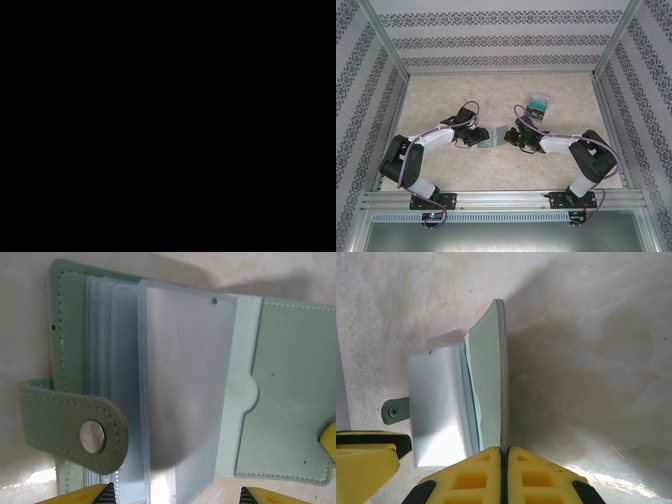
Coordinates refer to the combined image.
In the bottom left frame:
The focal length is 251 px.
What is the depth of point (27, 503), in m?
0.107
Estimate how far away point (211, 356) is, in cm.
11.3
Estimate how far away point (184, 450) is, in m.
0.110
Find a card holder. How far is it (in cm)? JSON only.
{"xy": [294, 379], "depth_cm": 14.0}
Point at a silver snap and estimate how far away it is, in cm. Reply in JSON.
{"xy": [91, 436], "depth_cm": 8.0}
